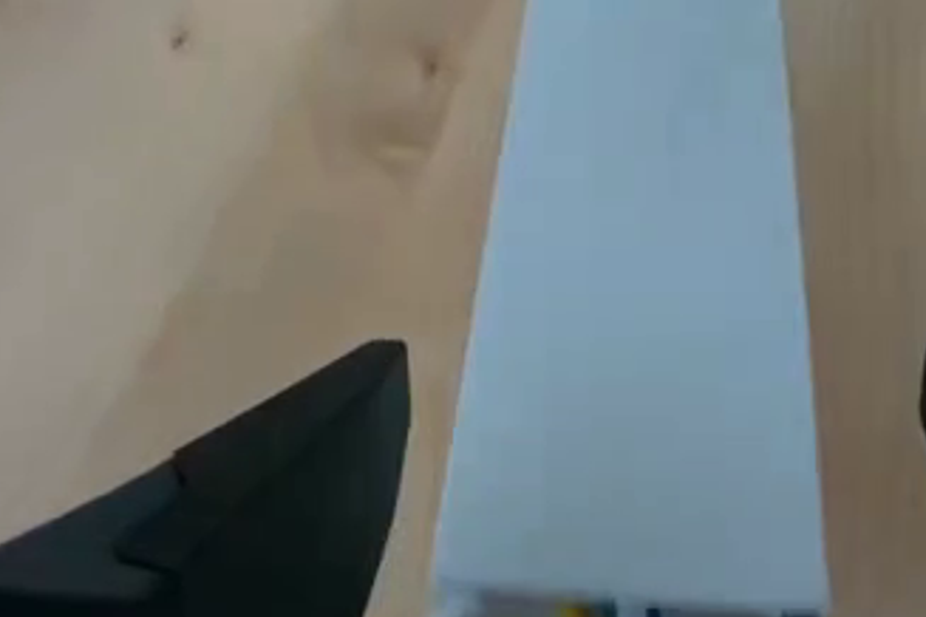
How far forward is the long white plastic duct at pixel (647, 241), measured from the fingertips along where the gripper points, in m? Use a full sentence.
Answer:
The fingertips would come level with the long white plastic duct at pixel (647, 241) after a forward move of 0.026 m.
